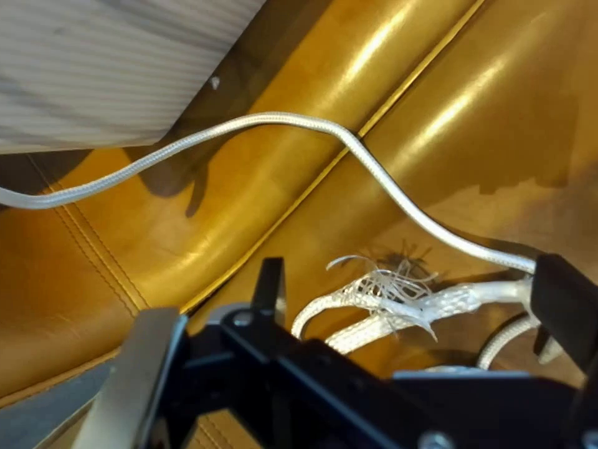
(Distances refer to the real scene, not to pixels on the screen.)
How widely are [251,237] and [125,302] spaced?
8.9 cm

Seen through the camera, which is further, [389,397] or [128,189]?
[128,189]

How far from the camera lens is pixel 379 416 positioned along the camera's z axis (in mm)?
75

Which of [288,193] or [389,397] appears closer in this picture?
[389,397]

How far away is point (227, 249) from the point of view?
0.997ft

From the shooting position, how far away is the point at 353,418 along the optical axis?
2.99 inches

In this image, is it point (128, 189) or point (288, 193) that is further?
point (128, 189)

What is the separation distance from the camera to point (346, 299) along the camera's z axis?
26.8 centimetres

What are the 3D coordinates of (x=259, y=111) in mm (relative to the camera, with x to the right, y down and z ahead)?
(-25, -71, 289)

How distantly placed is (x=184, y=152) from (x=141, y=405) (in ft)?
0.820

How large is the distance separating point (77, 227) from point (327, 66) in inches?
7.81

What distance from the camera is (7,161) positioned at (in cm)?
33.2

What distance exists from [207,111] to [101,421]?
253 mm

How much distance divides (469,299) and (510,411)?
0.576 ft

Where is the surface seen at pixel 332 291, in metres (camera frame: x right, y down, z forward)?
(0.021, 0.041, 0.279)

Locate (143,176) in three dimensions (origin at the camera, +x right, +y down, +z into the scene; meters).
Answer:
(-0.108, -0.034, 0.328)

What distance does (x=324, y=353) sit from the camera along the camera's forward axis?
0.094 m

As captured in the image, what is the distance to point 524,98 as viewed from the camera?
22.9 centimetres

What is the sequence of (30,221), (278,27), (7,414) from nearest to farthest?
(7,414)
(278,27)
(30,221)

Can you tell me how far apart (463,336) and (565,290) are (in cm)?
13.5

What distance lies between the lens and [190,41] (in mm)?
259

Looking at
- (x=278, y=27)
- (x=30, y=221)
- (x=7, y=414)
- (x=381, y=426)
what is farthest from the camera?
(x=30, y=221)

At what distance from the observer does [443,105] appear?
0.245 metres
